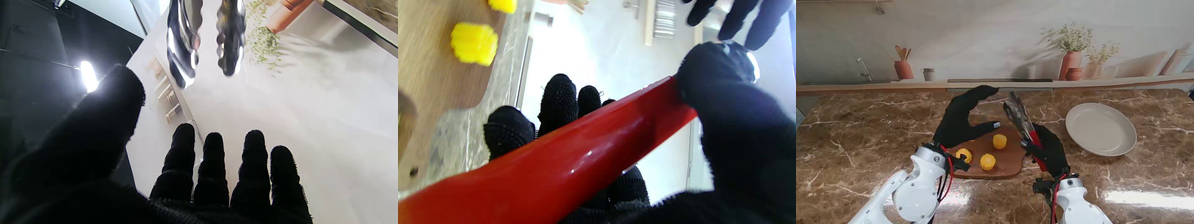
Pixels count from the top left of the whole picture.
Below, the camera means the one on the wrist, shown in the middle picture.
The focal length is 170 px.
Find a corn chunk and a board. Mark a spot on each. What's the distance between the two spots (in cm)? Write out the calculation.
Corn chunk: at (474, 43), depth ≈ 19.8 cm
Board: at (426, 77), depth ≈ 16.2 cm
Offset across the image ≈ 5.2 cm
Depth offset = 19.8 - 16.2 = 3.6 cm
Straight-line distance = √(offset across the image² + depth offset²) = √(5.2² + 3.6²) = 6.3 cm
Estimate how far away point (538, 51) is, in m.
0.64
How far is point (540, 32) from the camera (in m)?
0.65
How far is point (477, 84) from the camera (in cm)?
26.4
